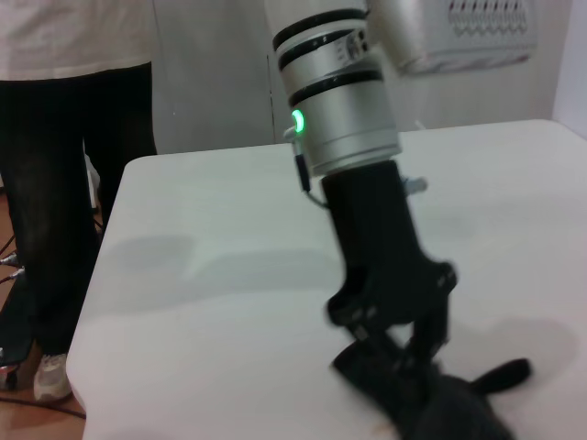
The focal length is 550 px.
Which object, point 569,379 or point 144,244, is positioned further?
point 144,244

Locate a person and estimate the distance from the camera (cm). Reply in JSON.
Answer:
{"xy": [72, 164], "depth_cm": 122.3}

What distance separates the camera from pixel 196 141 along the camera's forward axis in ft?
6.01

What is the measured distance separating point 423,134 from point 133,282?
0.44 metres

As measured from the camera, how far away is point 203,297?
0.46 m

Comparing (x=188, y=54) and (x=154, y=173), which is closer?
(x=154, y=173)

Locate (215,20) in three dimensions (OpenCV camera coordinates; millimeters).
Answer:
(-249, -593, 1648)

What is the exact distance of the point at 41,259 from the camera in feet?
4.21

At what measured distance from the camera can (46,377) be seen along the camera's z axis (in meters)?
1.34

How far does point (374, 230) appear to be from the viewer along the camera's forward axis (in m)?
0.32

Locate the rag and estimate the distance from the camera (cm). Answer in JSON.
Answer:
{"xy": [439, 400], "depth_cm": 30.8}

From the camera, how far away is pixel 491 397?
0.36 m

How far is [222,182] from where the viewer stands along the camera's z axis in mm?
642

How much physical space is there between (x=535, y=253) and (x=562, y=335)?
109 millimetres

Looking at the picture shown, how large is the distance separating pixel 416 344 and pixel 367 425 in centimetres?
6.1

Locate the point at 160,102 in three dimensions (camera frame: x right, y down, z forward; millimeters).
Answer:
(-439, -376, 1755)

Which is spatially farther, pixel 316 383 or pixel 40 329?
pixel 40 329

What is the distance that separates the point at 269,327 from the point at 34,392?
3.902ft

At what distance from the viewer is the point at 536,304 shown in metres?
0.44
